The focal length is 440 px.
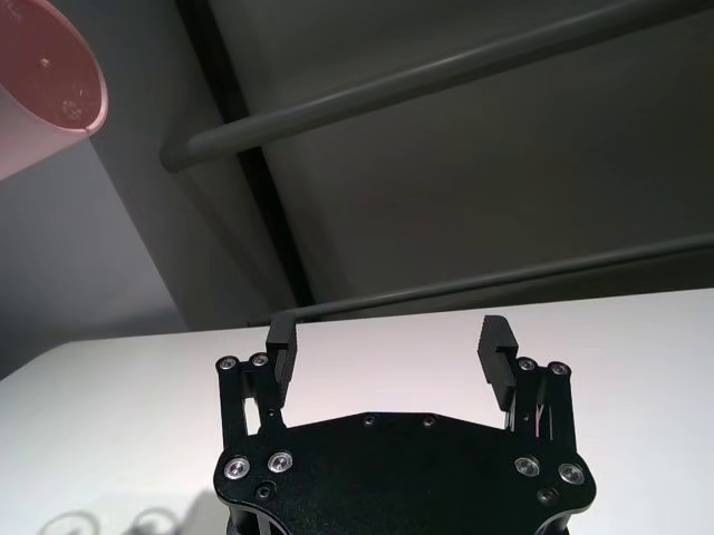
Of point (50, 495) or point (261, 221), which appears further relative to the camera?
point (261, 221)

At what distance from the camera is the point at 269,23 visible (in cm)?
81.4

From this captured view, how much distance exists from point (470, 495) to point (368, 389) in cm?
30.4

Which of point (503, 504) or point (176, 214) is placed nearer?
point (503, 504)

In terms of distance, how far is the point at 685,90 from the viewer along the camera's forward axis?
738mm

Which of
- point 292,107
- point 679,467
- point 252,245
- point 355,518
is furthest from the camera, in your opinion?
point 252,245

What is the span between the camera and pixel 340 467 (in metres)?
0.10

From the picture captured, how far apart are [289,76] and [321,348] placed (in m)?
0.59

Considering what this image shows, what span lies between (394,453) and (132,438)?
16.70 inches

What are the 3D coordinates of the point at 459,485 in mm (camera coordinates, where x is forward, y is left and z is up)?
(103, -23, -50)

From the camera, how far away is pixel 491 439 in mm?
114

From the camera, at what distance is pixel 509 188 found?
34.11 inches

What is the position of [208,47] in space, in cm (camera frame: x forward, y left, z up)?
(90.5, 31.5, 46.7)

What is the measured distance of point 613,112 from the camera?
771 millimetres

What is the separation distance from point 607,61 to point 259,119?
59.3 centimetres

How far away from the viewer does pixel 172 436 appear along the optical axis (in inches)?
16.61

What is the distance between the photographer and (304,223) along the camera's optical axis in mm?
995
